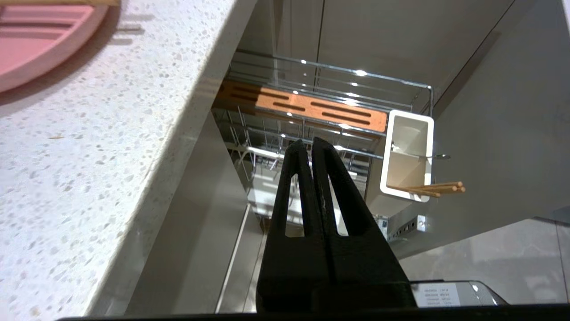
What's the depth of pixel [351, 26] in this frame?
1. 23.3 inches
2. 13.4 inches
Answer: 1.
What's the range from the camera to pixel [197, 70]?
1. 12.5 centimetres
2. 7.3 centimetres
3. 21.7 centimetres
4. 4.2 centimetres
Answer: 3.
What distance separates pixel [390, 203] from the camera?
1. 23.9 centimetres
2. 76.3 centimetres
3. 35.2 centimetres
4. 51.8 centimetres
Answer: 4.
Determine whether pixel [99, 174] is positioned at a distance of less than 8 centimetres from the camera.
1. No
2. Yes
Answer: 1.
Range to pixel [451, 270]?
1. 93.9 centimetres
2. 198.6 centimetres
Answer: 1.
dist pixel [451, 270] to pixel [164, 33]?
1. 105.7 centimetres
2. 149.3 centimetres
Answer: 1.
